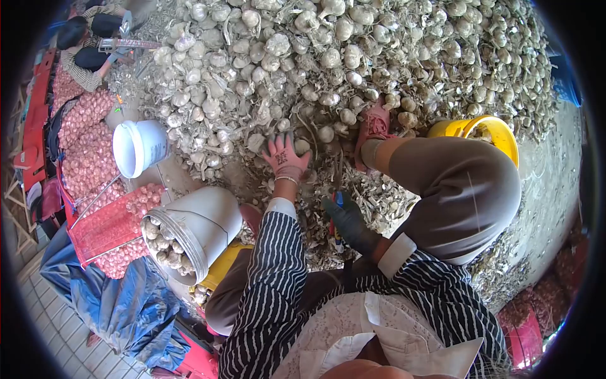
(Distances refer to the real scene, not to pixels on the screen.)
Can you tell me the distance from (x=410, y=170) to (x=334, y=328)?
11.87 inches

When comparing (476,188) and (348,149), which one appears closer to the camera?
(476,188)

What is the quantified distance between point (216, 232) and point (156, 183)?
0.647m

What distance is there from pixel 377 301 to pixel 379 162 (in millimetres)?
324

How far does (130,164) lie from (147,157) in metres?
0.086

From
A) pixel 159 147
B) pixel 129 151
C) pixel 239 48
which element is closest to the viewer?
pixel 239 48

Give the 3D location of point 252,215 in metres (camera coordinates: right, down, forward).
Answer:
(-0.187, 0.112, 0.757)

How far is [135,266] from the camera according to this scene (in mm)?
1223

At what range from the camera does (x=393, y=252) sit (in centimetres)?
32.0

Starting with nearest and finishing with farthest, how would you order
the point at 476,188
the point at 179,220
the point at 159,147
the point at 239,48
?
the point at 476,188, the point at 239,48, the point at 179,220, the point at 159,147

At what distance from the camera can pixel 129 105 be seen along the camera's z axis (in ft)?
2.647

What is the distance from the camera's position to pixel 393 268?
1.034 ft

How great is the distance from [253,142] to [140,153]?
0.507 metres

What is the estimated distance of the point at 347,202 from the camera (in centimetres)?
41.3

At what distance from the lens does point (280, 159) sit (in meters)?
0.538

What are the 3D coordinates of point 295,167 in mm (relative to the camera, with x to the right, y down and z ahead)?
(-10, -54, 527)

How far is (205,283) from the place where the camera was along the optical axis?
1.937 feet

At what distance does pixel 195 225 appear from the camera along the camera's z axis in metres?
0.550

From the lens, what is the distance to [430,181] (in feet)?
0.871

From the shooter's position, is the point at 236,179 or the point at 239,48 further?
the point at 236,179

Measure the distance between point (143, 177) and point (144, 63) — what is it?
734mm

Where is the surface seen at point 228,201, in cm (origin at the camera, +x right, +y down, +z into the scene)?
(-28.9, 5.5, 74.9)
